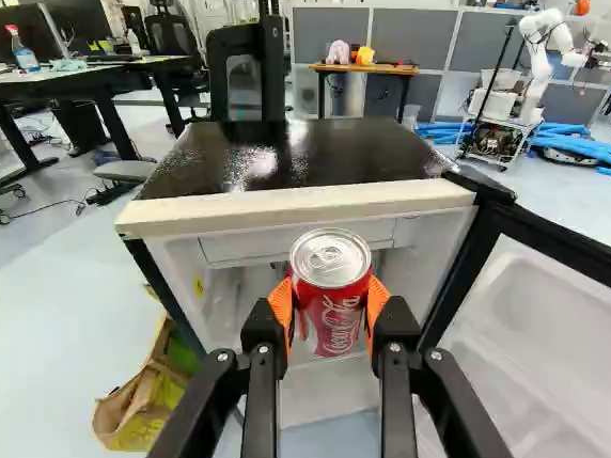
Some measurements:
### Estimate the distance from the camera to point <312, 128>. Measure in inches. Tell me briefly.
That's 22.3 inches.

### Where in the image do you see the boxy white fridge, and how far from the camera (in inches)?
<296, 207>, 12.4 inches

### Tell me the distance from the viewpoint to point <205, 232>. Measure in inches. Tell me briefly.
Maybe 12.2 inches.

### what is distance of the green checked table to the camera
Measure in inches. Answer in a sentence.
No green checked table in view, so I can't say.

### Depth estimate for the wooden-topped table, please. Measure in inches. Tell me briefly.
It's about 96.2 inches away.

### Can you see the creased yellow-and-brown bag?
yes

